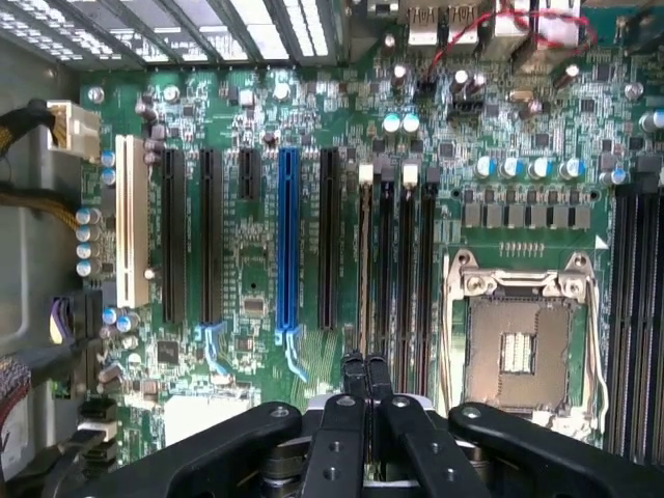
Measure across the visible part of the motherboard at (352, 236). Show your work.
True size: about 27.1 cm
Opposite edges: (78, 248), (613, 225)
Apparent size = sqrt((613 - 78)^2 + (248 - 225)^2) = 535 px
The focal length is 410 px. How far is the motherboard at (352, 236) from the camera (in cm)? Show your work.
Depth = focal length * true size / apparent size = 410 * 27.1 / 535 = 20.8 cm
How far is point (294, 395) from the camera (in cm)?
21.6
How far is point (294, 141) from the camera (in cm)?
20.9
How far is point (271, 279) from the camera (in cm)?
21.4
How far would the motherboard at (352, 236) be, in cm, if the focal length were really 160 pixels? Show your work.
Depth = focal length * true size / apparent size = 160 * 27.1 / 535 = 8.1 cm
